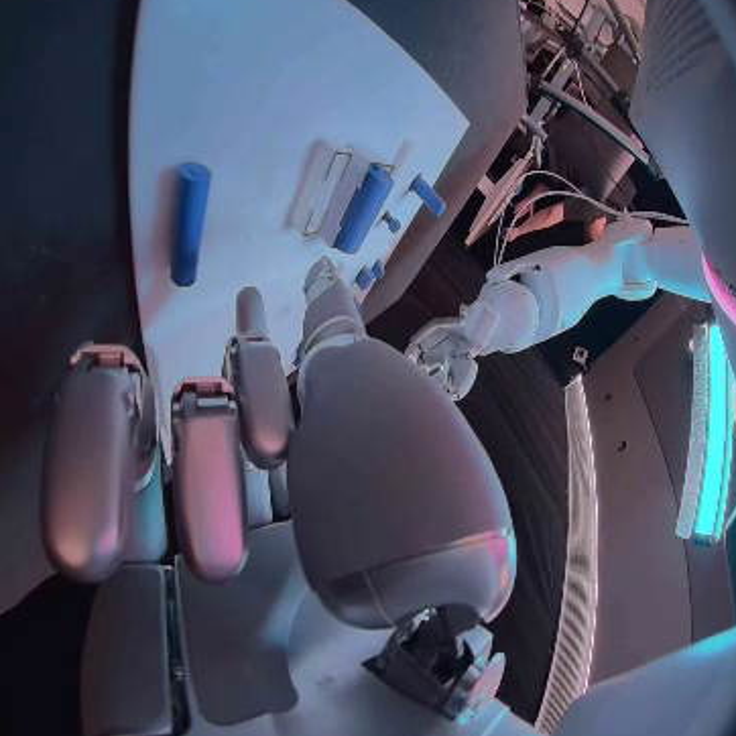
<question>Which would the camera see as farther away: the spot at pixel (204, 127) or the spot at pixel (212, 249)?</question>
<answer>the spot at pixel (212, 249)</answer>
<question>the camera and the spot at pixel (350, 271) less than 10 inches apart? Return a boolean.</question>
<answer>false</answer>
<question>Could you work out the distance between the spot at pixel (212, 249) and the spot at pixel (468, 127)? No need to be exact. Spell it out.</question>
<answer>fifteen inches</answer>
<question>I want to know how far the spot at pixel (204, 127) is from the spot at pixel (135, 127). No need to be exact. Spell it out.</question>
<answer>one inch</answer>
